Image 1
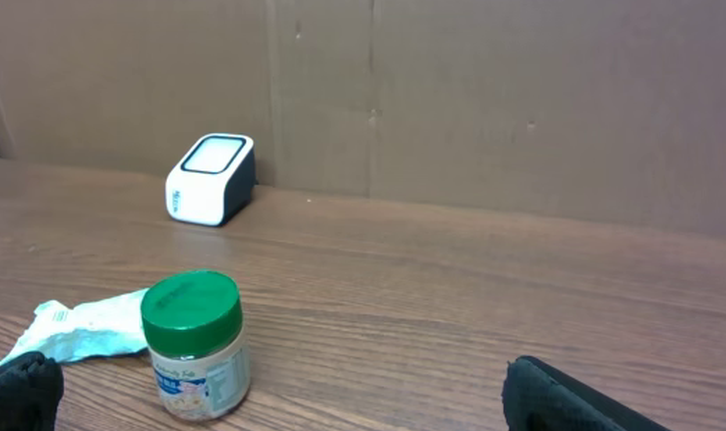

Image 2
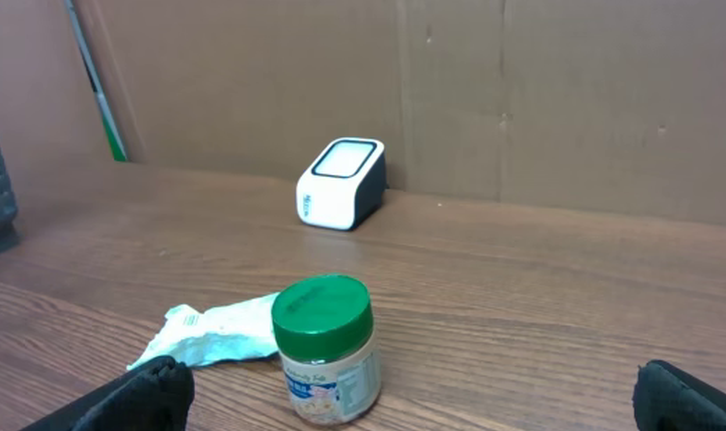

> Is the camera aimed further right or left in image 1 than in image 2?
right
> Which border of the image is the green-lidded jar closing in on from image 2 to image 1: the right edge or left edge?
left edge
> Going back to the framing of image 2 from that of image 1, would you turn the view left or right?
left
